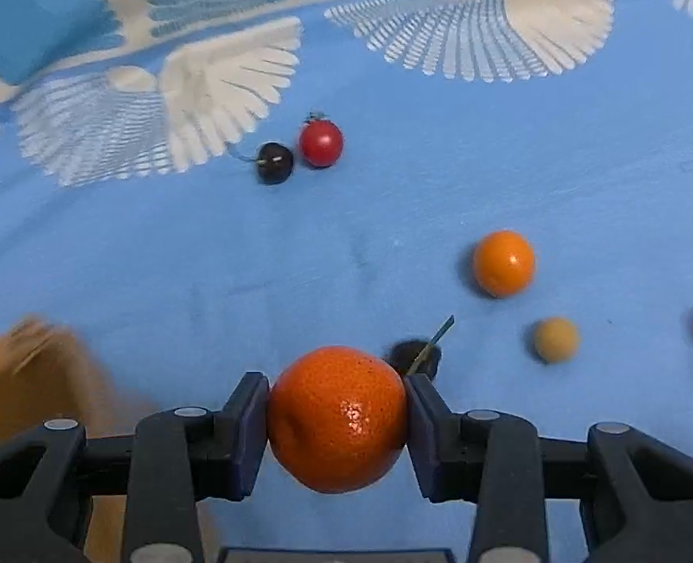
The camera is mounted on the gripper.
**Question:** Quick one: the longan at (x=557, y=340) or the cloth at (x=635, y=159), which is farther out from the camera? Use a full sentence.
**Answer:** For the cloth at (x=635, y=159) versus the longan at (x=557, y=340), the deeper object is the cloth.

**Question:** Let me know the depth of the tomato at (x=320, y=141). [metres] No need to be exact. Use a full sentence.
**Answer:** From where the picture was taken, the tomato at (x=320, y=141) is about 0.39 m away.

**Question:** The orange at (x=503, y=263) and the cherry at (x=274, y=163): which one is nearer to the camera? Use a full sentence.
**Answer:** The orange at (x=503, y=263) and the cherry at (x=274, y=163) differ in depth, and the closer of them is the orange.

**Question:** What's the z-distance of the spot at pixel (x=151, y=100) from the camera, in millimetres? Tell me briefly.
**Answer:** The depth of the spot at pixel (x=151, y=100) is 450 mm.

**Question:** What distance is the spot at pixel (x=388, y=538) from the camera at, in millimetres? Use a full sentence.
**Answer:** Looking through the camera, the spot at pixel (x=388, y=538) is about 294 mm away.

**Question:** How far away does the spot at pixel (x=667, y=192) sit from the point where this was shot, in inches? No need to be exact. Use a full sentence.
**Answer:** The spot at pixel (x=667, y=192) is at a depth of 15 in.

